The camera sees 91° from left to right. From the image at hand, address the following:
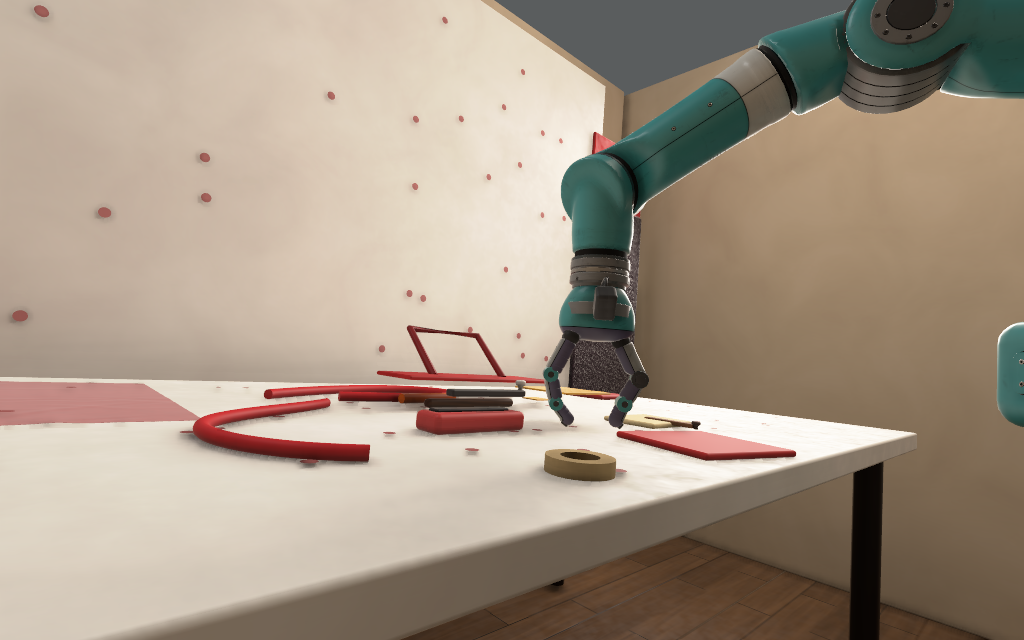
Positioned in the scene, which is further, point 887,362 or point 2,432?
point 887,362

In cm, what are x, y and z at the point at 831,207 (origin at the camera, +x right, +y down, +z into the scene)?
(137.6, -48.5, 218.7)

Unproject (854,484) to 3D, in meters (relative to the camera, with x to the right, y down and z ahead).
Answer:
(0.816, 0.392, 1.209)

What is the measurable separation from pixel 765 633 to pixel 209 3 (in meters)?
2.463

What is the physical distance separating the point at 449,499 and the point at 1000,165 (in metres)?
2.388

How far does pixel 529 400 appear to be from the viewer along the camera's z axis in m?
1.296

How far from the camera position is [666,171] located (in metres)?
0.478

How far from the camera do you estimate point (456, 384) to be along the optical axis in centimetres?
186.9

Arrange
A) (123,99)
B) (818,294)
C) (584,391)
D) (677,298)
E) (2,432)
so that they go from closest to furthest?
1. (2,432)
2. (584,391)
3. (123,99)
4. (818,294)
5. (677,298)

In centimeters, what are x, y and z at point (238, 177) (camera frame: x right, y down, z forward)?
(-73.8, -38.5, 137.1)

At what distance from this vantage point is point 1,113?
1063 mm

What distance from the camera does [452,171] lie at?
1.856 metres

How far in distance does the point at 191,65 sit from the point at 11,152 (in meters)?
0.441

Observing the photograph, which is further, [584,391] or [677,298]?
[677,298]

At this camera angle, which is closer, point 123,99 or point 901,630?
point 123,99

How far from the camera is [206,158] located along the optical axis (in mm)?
1315

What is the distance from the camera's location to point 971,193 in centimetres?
185.7

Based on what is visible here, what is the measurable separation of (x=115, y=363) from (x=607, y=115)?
2.602m

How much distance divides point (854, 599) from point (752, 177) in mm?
1878

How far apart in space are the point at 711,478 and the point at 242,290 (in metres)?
1.292

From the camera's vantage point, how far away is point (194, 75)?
4.268 feet

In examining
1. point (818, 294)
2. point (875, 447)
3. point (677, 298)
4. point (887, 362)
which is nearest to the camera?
point (875, 447)

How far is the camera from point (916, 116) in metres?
2.001
